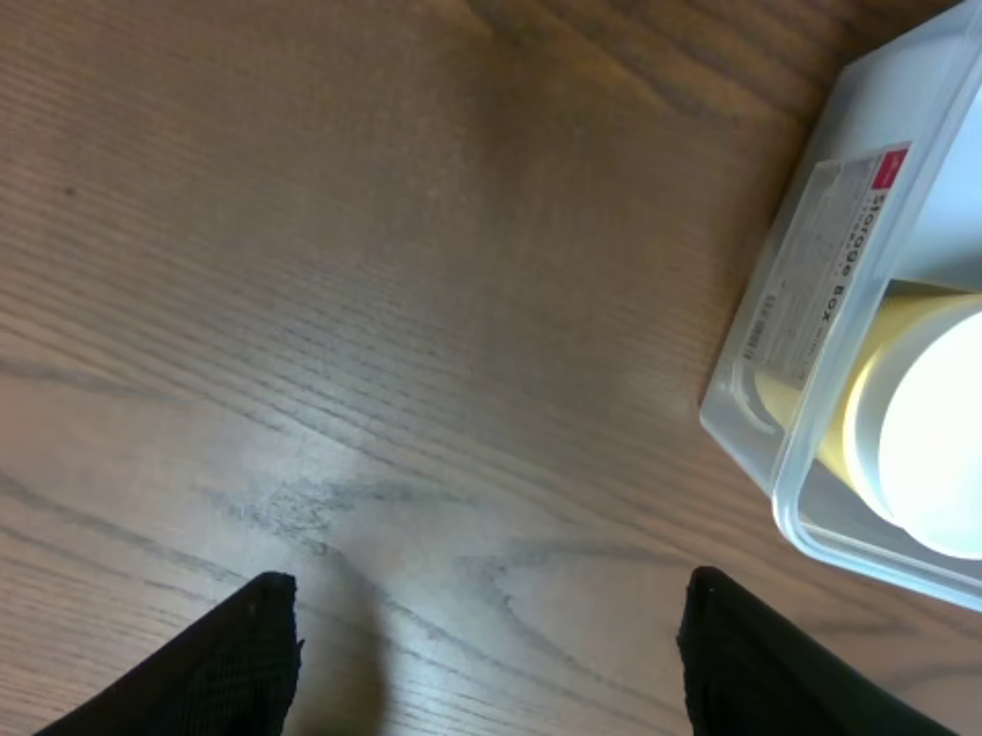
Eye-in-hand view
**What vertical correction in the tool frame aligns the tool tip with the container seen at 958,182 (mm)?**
34mm up

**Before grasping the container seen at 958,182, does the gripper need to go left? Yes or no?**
no

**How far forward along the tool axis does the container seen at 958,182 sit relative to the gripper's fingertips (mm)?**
about 141mm

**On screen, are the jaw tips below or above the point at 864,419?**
below

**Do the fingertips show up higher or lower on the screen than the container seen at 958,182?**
lower

